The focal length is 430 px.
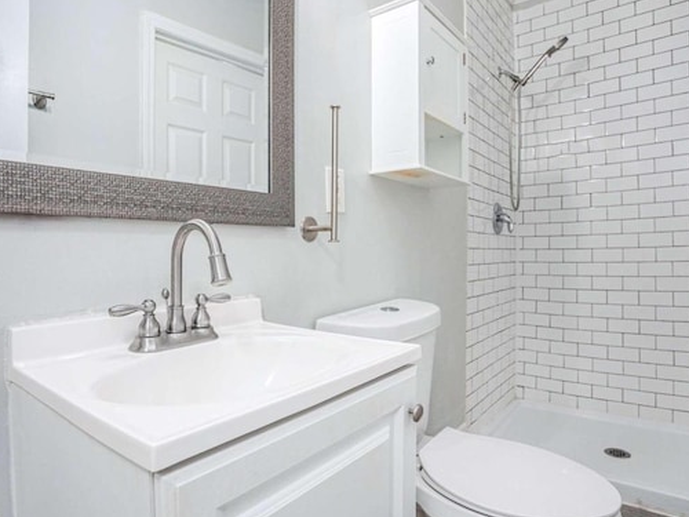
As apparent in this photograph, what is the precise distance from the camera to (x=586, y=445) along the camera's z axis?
209 cm

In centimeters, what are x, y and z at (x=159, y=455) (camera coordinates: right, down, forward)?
(-17, 19, 41)

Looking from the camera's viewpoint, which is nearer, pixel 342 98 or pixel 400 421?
pixel 400 421

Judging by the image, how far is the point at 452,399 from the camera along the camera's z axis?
6.06ft

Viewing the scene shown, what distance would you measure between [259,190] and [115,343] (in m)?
0.46

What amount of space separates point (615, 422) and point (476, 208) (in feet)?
4.59

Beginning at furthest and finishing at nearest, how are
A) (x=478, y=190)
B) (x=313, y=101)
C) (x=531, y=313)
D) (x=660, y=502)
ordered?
(x=531, y=313) → (x=478, y=190) → (x=660, y=502) → (x=313, y=101)

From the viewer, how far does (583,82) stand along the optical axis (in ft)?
7.94

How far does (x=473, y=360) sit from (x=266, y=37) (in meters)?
1.64

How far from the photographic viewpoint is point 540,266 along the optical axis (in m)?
2.57

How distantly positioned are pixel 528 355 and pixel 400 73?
6.45 ft

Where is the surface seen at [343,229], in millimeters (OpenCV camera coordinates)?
(-1, -87, 1293)

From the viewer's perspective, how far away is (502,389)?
7.93ft

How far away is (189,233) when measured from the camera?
858 mm

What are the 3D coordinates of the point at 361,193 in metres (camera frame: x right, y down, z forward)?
(0.06, -0.21, 1.37)

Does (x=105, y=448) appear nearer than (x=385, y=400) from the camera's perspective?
Yes

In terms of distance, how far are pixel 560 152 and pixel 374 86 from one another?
63.8 inches

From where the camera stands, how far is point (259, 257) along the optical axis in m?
1.05

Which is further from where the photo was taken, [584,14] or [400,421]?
[584,14]

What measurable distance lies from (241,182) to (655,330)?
2314 millimetres

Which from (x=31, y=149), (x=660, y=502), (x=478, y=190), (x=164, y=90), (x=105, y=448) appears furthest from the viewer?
(x=478, y=190)

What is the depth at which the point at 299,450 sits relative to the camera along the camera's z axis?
22.0 inches

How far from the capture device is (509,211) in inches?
99.4
